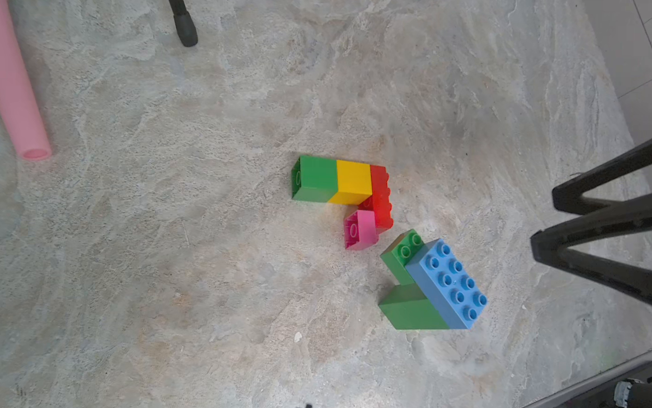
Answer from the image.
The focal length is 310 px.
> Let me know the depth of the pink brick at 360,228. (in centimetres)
about 30.6 centimetres
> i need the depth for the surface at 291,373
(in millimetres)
about 261 millimetres
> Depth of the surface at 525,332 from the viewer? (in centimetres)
about 37.8 centimetres
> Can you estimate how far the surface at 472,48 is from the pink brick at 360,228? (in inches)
about 13.9 inches
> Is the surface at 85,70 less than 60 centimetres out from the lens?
yes
